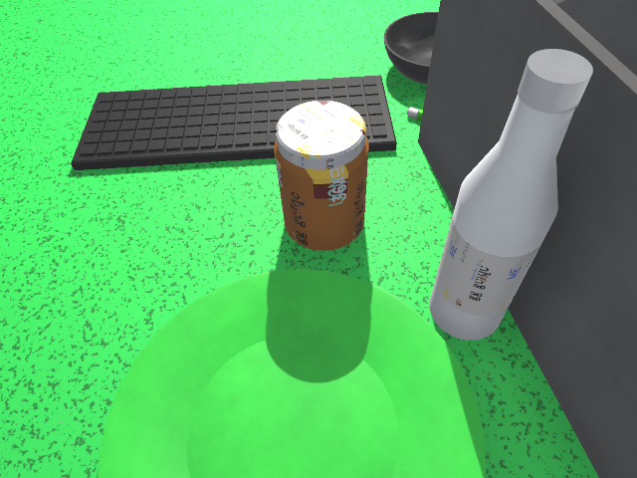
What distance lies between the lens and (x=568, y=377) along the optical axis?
1.129 ft

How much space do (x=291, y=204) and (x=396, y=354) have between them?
0.498 feet

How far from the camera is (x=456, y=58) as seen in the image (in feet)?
1.370

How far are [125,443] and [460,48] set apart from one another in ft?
1.316

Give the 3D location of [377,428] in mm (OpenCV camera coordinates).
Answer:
(43, 138, 353)

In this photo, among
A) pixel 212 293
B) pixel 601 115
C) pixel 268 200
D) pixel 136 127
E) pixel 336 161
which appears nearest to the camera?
pixel 601 115

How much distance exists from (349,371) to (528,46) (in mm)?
263

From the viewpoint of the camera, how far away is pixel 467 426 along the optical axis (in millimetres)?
339

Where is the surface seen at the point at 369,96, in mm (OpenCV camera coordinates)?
(61, -170, 580)

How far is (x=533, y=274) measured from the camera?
1.190 ft

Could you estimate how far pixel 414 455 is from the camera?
0.338 meters

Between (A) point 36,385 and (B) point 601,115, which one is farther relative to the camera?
(A) point 36,385

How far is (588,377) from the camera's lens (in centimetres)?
32.1

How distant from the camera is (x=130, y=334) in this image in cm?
41.3

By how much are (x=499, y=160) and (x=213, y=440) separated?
10.71 inches

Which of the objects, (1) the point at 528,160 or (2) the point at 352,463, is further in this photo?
(2) the point at 352,463

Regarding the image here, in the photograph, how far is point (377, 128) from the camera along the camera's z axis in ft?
1.778

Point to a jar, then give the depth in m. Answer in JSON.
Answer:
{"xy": [322, 173], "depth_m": 0.380}

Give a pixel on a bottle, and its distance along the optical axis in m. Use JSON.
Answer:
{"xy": [508, 200], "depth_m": 0.281}

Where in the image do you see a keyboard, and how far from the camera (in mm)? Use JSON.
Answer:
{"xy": [217, 120], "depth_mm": 561}
